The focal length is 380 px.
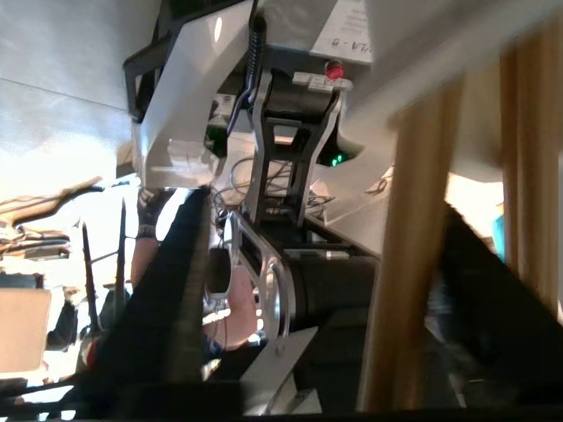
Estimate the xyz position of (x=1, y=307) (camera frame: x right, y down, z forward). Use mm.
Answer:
(-1526, 527, 2046)

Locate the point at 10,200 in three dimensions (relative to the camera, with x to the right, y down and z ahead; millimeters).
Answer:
(-1012, -38, 1412)

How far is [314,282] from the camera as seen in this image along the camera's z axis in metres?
0.470

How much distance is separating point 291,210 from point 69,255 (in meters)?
1.595

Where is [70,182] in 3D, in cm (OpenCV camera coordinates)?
(-72.6, -9.7, 130.2)

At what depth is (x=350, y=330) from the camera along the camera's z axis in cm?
41.8

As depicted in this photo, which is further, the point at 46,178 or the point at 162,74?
the point at 46,178

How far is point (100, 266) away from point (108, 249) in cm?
12.0

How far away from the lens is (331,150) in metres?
0.805

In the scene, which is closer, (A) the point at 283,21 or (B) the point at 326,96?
(A) the point at 283,21

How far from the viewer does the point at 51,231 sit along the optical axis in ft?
5.492

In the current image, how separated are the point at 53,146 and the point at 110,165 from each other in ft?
0.550

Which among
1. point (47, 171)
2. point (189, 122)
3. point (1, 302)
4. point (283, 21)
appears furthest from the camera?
point (1, 302)

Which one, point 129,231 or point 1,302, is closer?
point 129,231

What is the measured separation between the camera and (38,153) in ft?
3.680

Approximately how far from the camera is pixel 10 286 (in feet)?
7.177

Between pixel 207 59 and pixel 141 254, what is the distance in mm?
997

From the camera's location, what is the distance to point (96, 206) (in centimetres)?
143.4

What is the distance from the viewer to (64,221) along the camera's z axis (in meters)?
1.559

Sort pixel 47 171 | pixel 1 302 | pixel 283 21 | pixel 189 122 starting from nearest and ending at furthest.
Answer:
pixel 283 21 < pixel 189 122 < pixel 47 171 < pixel 1 302

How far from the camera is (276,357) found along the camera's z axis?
1.248 feet

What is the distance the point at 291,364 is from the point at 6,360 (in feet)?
7.652

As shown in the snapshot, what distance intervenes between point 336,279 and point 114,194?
110.5 cm
